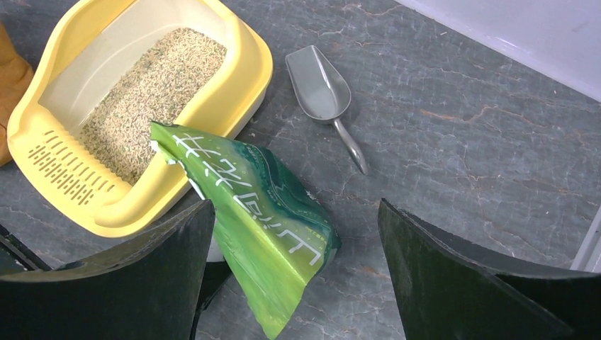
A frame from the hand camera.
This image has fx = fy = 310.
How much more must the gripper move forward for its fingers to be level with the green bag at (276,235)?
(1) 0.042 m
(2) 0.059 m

(1) 0.042 m

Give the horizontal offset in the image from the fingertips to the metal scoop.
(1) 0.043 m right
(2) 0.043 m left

(1) 0.043 m right

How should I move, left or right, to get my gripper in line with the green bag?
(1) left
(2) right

(1) left

